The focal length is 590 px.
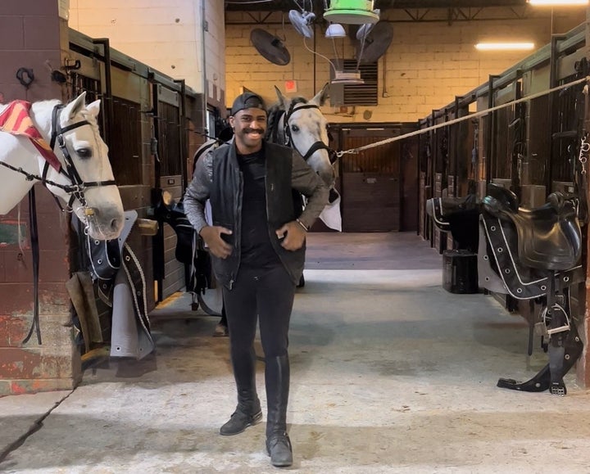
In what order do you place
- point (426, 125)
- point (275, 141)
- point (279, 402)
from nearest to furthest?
point (279, 402)
point (275, 141)
point (426, 125)

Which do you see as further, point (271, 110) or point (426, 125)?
point (426, 125)

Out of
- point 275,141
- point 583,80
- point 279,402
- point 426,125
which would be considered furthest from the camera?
point 426,125

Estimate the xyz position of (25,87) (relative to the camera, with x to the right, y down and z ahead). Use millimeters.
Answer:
(-1402, -781, 3084)

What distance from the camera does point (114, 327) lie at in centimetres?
334

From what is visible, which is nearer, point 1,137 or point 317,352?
point 1,137

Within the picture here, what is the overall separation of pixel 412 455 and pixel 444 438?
234mm

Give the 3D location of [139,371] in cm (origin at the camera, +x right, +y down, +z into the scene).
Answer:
(-95, 82, 361)

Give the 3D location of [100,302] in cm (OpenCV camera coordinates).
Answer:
(-131, 44, 399)

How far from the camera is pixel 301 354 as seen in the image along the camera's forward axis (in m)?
3.95

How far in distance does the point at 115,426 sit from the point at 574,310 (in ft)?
8.53

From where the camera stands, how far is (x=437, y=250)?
9078 mm

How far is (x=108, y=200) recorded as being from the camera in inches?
100

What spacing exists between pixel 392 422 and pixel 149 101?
349 centimetres

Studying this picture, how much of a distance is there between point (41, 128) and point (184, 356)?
1879 mm

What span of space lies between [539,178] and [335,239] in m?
6.64

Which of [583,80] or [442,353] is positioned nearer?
[583,80]

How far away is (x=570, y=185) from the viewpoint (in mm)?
3672

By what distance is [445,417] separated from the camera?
2879 millimetres

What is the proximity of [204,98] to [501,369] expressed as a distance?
430cm

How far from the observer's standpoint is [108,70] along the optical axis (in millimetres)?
3848

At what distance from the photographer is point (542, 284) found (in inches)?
126

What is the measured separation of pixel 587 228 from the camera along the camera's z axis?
317 cm
